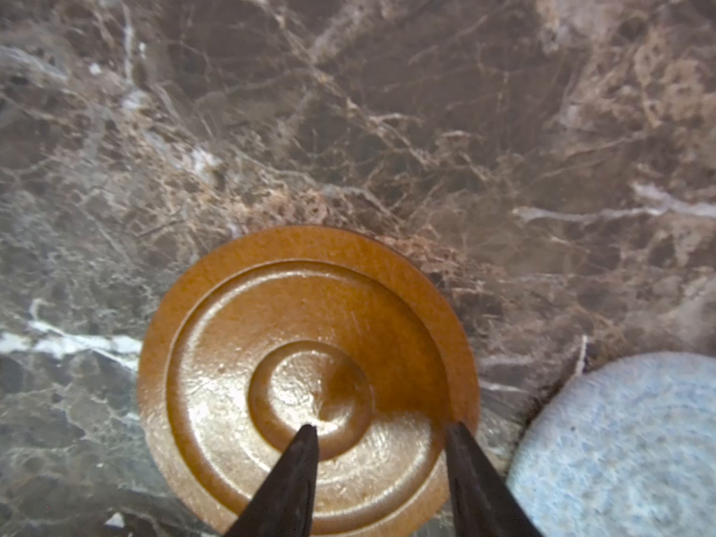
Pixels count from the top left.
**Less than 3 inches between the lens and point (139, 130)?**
No

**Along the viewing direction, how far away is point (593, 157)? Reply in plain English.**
The z-distance from the camera to point (593, 157) is 8.9 centimetres.

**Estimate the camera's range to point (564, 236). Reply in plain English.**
From where the picture was taken, point (564, 236) is about 9.3 centimetres away.

